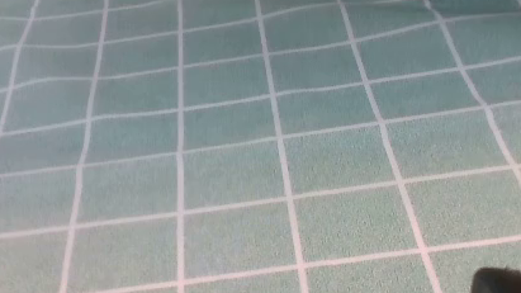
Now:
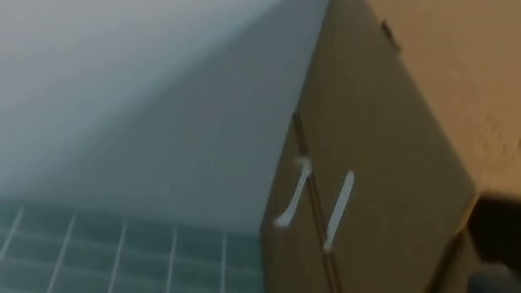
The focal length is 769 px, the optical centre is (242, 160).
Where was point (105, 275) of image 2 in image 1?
out of view
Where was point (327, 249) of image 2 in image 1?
out of view
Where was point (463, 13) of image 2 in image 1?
out of view
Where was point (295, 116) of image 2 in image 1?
out of view
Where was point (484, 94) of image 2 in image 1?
out of view
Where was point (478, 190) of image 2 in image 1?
out of view
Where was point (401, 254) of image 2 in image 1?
out of view
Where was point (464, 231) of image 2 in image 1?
out of view
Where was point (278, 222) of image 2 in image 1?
out of view
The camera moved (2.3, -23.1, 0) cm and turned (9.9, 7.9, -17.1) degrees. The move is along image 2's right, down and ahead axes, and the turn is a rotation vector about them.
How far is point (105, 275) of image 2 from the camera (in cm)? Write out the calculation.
Same point in image 1: out of view, so can't triangulate
Depth by eye ≈ 65.2 cm
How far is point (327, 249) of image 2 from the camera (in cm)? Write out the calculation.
Same point in image 1: out of view, so can't triangulate
Depth by eye ≈ 49.1 cm
